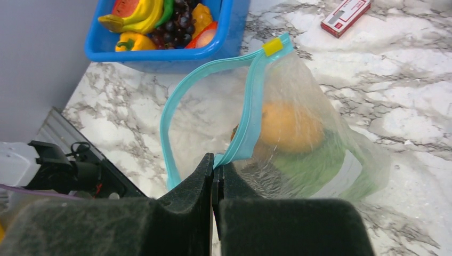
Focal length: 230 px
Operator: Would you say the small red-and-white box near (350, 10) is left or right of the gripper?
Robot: Should be right.
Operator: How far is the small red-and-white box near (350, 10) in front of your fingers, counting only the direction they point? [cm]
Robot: Close to 30.0 cm.
